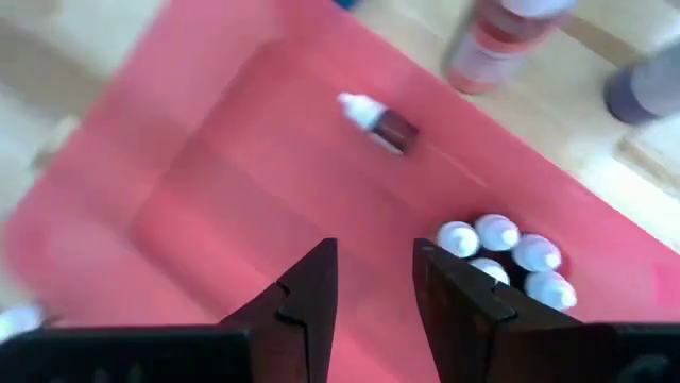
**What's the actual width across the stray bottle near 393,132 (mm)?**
About 17 mm

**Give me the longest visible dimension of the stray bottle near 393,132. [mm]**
About 50 mm

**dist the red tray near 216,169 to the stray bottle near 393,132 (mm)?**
About 113 mm

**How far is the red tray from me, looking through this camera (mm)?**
About 217 mm

